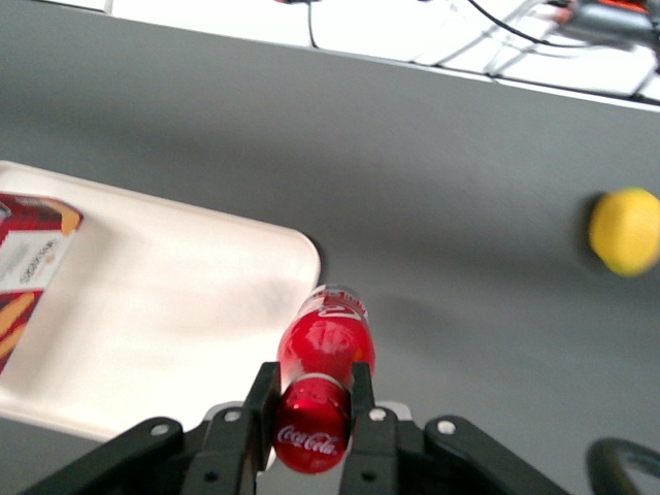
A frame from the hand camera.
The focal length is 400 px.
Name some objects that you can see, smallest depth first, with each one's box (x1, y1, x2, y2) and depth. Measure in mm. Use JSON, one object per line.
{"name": "red cookie box", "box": [0, 193, 82, 372], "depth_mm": 372}
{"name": "yellow lemon", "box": [589, 188, 660, 276], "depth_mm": 373}
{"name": "white tray", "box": [0, 162, 320, 440], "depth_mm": 429}

